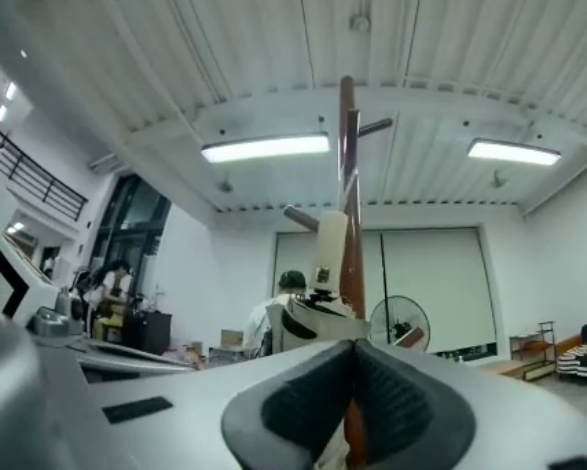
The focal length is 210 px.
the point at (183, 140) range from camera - 13.4 ft
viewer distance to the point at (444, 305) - 15.4 ft
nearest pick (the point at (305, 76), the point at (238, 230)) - the point at (305, 76)
